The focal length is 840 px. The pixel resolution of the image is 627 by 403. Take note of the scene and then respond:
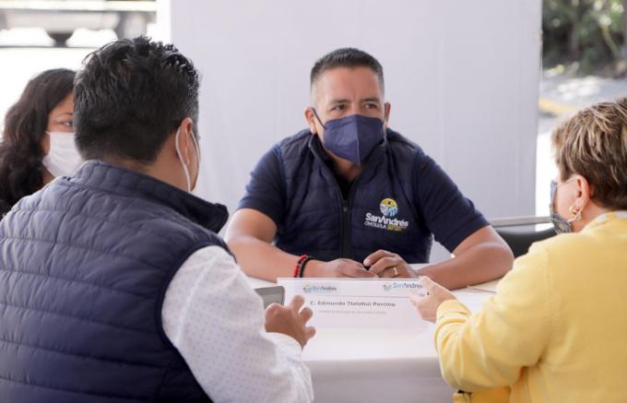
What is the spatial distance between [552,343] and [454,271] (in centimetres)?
86

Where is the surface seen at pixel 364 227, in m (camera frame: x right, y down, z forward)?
(0.17, 0.09, 2.85)

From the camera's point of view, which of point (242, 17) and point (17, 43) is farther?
point (17, 43)

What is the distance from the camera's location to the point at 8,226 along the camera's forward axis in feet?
5.24

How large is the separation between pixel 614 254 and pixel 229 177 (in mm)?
2639

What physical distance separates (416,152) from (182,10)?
1498 millimetres

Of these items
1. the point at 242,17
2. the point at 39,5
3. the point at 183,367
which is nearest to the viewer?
the point at 183,367

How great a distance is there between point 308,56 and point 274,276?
5.74ft

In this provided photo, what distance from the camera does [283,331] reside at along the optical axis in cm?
176

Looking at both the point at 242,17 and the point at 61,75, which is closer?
the point at 61,75

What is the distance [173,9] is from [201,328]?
2759 mm

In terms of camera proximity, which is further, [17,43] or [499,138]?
[17,43]

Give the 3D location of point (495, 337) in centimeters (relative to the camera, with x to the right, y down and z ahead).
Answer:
(37, 27, 169)

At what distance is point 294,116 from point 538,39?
1.29 meters

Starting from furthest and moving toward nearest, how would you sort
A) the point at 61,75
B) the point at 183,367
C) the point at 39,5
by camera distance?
the point at 39,5 > the point at 61,75 > the point at 183,367

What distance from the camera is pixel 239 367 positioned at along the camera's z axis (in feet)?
4.62

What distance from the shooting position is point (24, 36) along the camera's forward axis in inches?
297

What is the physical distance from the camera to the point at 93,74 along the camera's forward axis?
1.55 metres

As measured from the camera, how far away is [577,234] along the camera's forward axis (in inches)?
66.0

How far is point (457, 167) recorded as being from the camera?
4.28 m

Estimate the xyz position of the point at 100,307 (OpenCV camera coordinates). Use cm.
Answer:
(-35, 17, 138)

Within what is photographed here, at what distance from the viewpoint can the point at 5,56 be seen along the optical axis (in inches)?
291

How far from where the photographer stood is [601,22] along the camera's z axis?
12.6 metres
